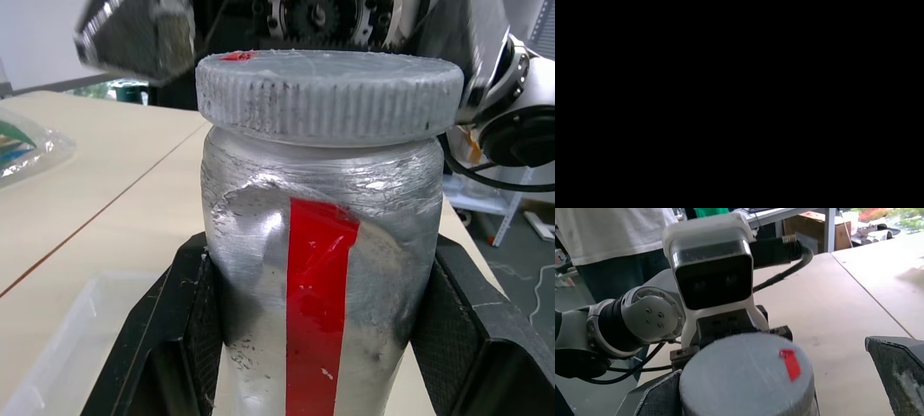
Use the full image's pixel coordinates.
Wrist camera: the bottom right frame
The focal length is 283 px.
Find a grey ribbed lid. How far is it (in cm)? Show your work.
Position in the image: (747, 381)
Endpoints: (679, 392), (813, 382)
Apparent size = sqrt((813 - 679)^2 + (392 - 382)^2) = 134 px
Real size: about 4.3 cm
Distance from the camera = focal length * real size / apparent size = 283 * 4.3 / 134 = 9.1 cm
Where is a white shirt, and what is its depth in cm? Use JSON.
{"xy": [605, 223], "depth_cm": 91.8}
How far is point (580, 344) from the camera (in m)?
0.28
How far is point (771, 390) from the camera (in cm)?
8.7
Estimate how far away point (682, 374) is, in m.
0.10
